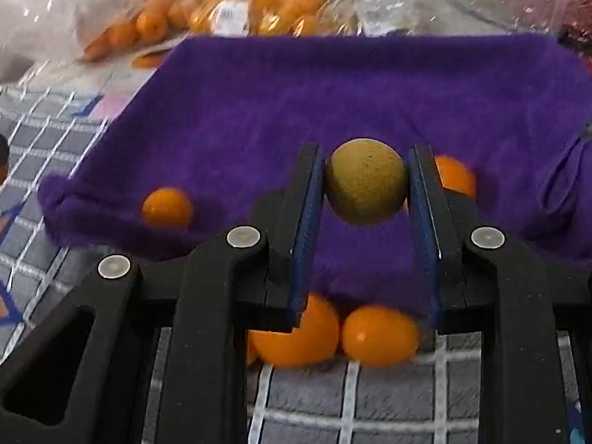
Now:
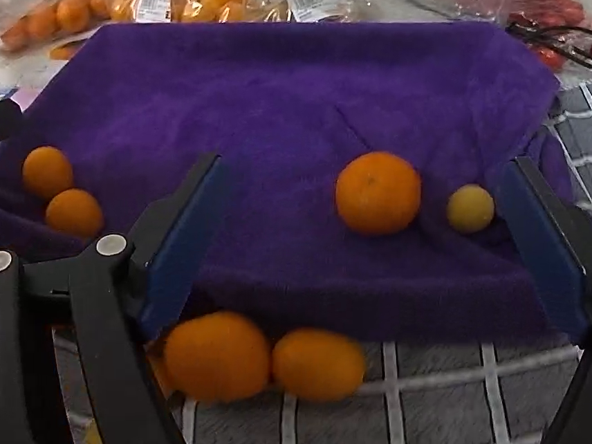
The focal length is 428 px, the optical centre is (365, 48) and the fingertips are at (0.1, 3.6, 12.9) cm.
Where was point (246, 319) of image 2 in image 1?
[323, 299]
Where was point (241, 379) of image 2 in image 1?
[314, 349]
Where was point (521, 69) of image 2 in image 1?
[570, 78]
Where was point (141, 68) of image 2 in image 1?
[223, 77]
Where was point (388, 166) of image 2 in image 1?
[448, 166]
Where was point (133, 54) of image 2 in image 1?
[215, 64]
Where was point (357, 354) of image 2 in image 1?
[412, 329]
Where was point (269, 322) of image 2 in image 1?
[341, 301]
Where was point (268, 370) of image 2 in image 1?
[337, 341]
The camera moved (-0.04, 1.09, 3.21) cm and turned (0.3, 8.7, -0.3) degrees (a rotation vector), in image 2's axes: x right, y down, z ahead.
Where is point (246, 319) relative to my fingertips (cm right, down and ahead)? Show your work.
In image 1: (323, 299)
Lens distortion: too large to triangulate
Estimated depth ≈ 14.1 cm
Right of the camera ≈ -4.7 cm
Down from the camera ≈ 10.8 cm
From the fingertips = (right, down, depth) - fingertips = (-4.7, 10.8, 14.1) - (0.1, 3.6, 12.9) = (-4.8, 7.2, 1.2) cm
Would the fingertips close on that exact spot? no
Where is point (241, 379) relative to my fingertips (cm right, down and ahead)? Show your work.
In image 1: (314, 349)
Lens distortion: too large to triangulate
Estimated depth ≈ 11.6 cm
Right of the camera ≈ -4.5 cm
Down from the camera ≈ 12.0 cm
From the fingertips = (right, down, depth) - fingertips = (-4.5, 12.0, 11.6) - (0.1, 3.6, 12.9) = (-4.6, 8.4, -1.3) cm
Would the fingertips close on that exact spot? no
